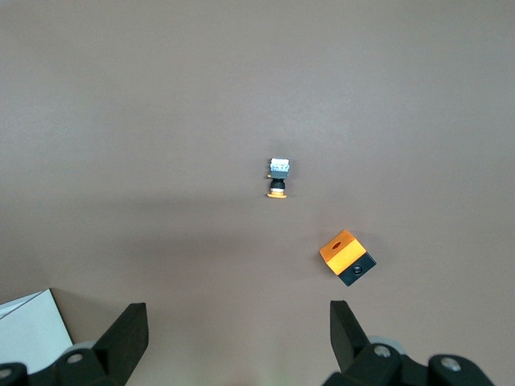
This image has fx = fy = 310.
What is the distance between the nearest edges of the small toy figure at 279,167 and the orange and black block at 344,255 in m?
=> About 0.13m
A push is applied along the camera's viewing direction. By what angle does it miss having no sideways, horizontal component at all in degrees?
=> About 8 deg
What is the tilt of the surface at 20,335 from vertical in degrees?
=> About 1 deg
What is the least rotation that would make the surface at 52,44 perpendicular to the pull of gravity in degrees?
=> About 0 deg
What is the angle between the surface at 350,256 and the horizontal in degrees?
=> About 4 deg
